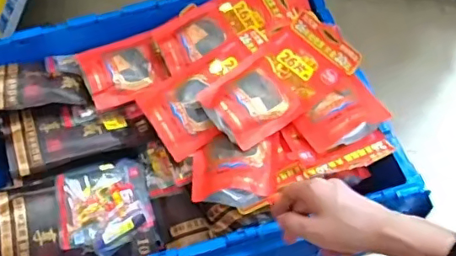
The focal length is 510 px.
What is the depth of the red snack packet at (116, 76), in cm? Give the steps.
Edges: (86, 85), (160, 54)
Real size ≈ 12.5 cm
Size in the image = √((160 - 86)² + (85 - 54)²) = 80 px
Distance from the camera = focal length × real size / size in the image = 510 × 12.5 / 80 = 79.7 cm
